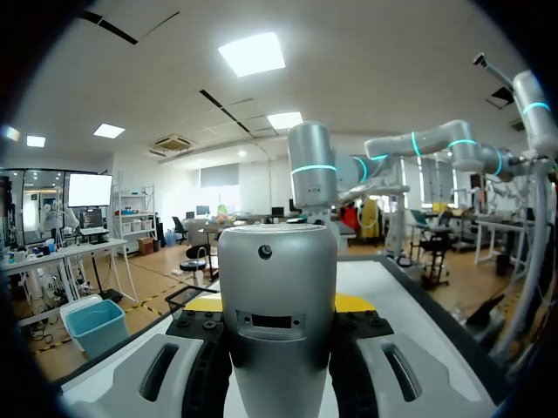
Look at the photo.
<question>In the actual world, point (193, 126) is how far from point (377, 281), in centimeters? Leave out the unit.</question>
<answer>373.4</answer>
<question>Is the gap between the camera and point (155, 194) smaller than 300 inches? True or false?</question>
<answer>true</answer>
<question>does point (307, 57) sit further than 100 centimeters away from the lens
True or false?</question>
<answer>true</answer>
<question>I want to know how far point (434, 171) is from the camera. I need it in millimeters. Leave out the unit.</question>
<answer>3496</answer>
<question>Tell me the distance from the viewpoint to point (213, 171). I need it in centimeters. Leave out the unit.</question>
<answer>517.9</answer>
